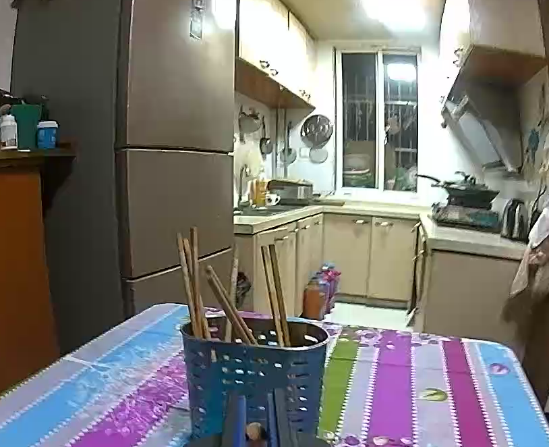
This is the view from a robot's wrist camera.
The front-to-back separation from the holder seen at [255, 377] back to the point at [336, 70] is 3.28 m.
A string stretched from the holder seen at [255, 377] to the point at [315, 381] would measure 0.06 m.
Depth comparison of the point at [246, 68] and the point at [315, 381]: the farther is the point at [246, 68].
